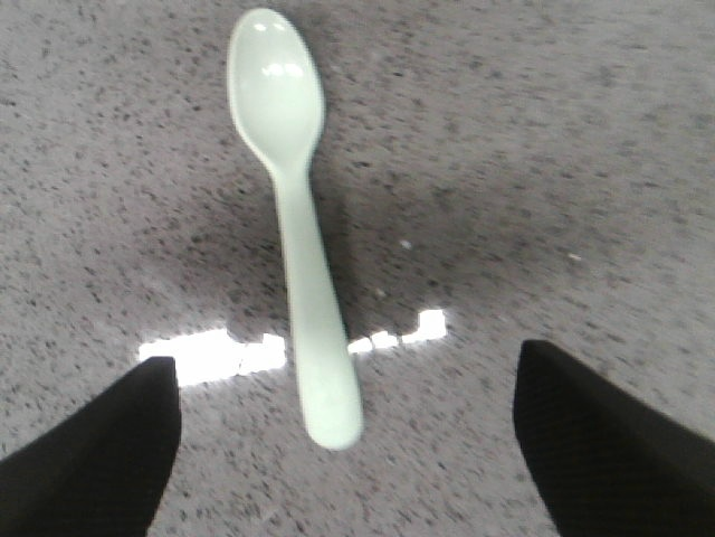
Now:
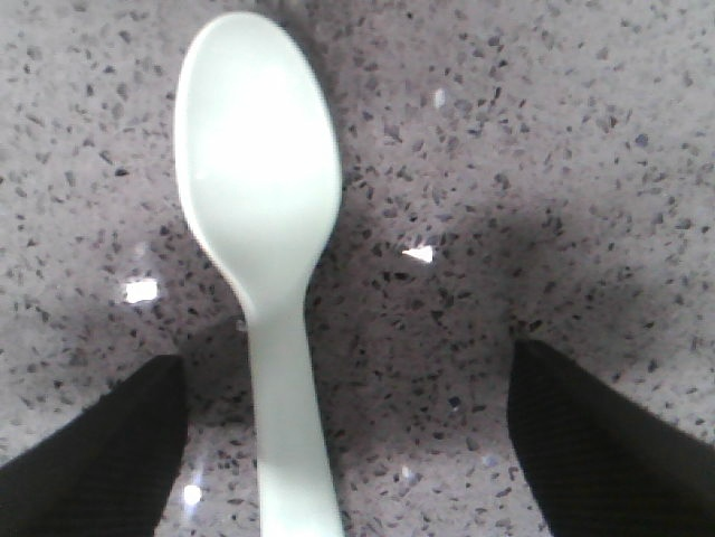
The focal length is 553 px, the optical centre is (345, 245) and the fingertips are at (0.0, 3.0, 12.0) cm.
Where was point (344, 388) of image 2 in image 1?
[336, 237]
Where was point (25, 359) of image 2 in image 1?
[141, 225]
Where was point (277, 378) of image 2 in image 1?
[295, 216]
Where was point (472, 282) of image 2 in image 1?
[408, 166]
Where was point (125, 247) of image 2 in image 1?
[200, 153]
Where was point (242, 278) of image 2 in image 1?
[270, 157]
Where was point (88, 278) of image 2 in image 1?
[179, 172]
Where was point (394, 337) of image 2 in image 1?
[364, 202]
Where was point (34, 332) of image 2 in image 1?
[147, 207]
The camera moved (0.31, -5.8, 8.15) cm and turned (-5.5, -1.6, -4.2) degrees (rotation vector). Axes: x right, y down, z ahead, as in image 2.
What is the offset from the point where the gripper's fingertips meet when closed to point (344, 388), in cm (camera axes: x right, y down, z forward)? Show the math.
Match in image 1: (336, 237)
Lens distortion: small
Without the rotation = (336, 237) rotated by (5.5, 1.6, 4.2) degrees = (354, 184)
Shift in y = 184 - 388 = -204 px
Pixels from centre = 184 - 245 = -61 px
Depth = (focal length * move down - pixels from centre * move ahead) / shift = (553 * (-5.8) - (-61) * 8.15) / (-204) = (-3207.4 - (-497.15)) / (-204) = -2710.25 / (-204) = 13.3 cm
Right of the camera = (x - centre x) * depth / focal length = (344 - 345) * 13.3 / 553 = 0.0 cm
Down from the camera = (y - centre y) * depth / focal length = (388 - 245) * 13.3 / 553 = 3.4 cm
Offset = (right, down, depth) - fingertips = (0.0, 3.4, 13.3) - (0.0, 3.0, 12.0) = (0.0, 0.4, 1.3) cm
Between the fingers? maybe
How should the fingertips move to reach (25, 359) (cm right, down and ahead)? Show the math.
Match in image 1: (141, 225)
Lens distortion: small
Without the rotation = (141, 225) rotated by (5.5, 1.6, 4.2) degrees = (160, 158)
Shift in y = 158 - 359 = -201 px
Pixels from centre = 158 - 245 = -87 px
Depth = (focal length * move down - pixels from centre * move ahead) / shift = (553 * (-5.8) - (-87) * 8.15) / (-201) = (-3207.4 - (-709.05)) / (-201) = -2498.35 / (-201) = 12.4 cm
Right of the camera = (x - centre x) * depth / focal length = (25 - 345) * 12.4 / 553 = -7.2 cm
Down from the camera = (y - centre y) * depth / focal length = (359 - 245) * 12.4 / 553 = 2.6 cm
Offset = (right, down, depth) - fingertips = (-7.2, 2.6, 12.4) - (0.0, 3.0, 12.0) = (-7.2, -0.4, 0.4) cm
Between the fingers? no
